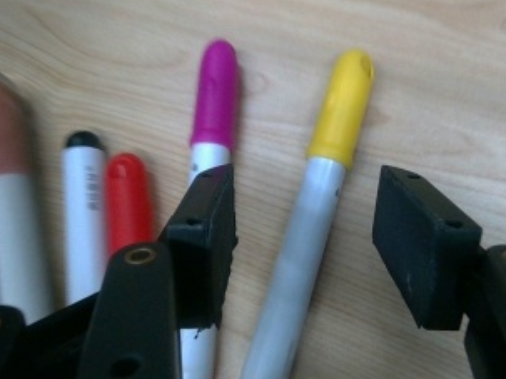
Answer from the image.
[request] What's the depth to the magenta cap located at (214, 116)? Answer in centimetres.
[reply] Roughly 13.8 cm.
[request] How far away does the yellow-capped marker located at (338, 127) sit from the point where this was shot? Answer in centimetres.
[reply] Roughly 13.3 cm.
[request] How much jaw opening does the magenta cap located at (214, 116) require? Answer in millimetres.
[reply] Roughly 16 mm.
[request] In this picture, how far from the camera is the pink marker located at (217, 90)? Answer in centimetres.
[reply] Roughly 14.1 cm.
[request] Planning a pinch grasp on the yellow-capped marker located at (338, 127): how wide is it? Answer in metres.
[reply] Roughly 0.016 m.
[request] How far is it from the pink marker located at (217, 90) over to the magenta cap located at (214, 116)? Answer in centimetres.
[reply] Roughly 1.1 cm.
